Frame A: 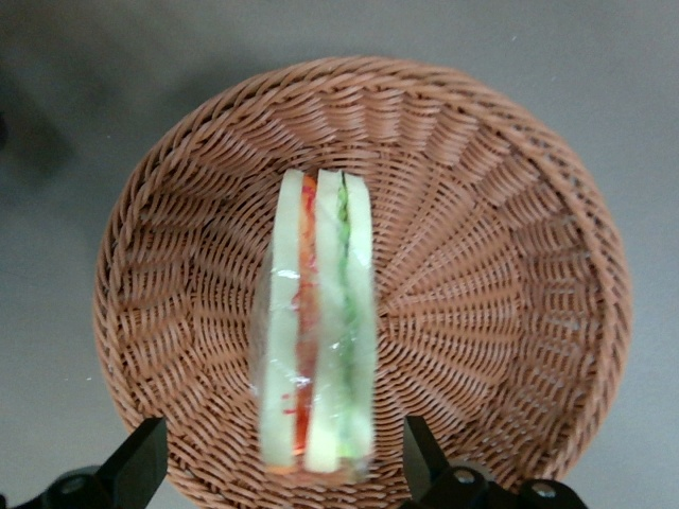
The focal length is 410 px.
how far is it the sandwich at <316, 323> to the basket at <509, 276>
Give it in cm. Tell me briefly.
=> 13.7 cm or so.
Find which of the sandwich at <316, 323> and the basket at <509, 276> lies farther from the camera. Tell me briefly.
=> My answer is the basket.
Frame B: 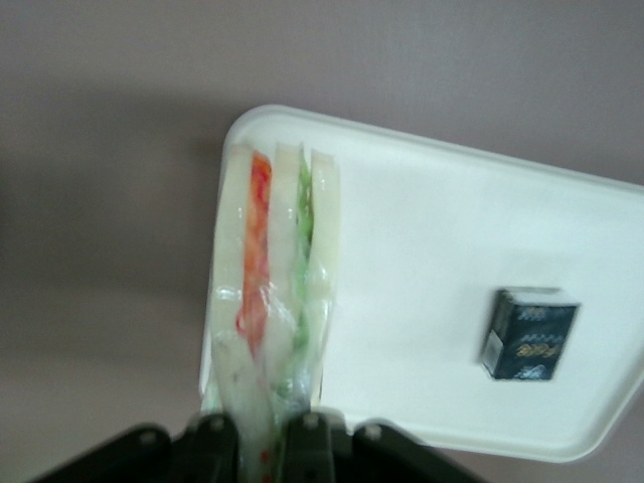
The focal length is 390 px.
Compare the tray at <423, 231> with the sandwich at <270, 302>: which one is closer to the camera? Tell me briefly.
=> The nearer one is the sandwich.
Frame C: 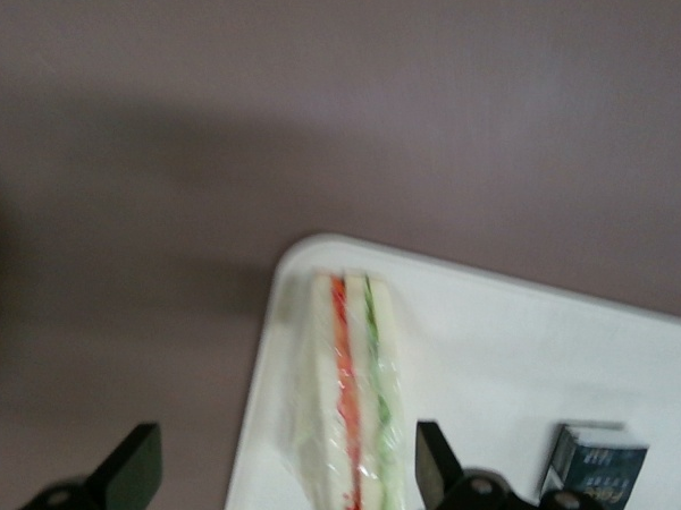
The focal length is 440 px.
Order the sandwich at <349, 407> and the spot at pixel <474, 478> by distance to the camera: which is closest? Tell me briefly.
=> The spot at pixel <474, 478> sits closer.
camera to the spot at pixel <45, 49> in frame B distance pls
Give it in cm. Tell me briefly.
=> Maybe 23.9 cm.
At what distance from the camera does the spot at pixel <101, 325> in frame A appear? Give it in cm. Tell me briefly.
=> It's roughly 22.8 cm from the lens.
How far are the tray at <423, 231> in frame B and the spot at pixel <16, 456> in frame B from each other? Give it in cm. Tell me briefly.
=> It's about 42.4 cm.
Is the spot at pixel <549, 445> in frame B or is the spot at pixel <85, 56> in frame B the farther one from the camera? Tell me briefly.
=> The spot at pixel <549, 445> in frame B is farther.
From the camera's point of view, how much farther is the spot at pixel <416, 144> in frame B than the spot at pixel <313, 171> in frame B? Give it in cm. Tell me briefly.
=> Roughly 10.3 cm.
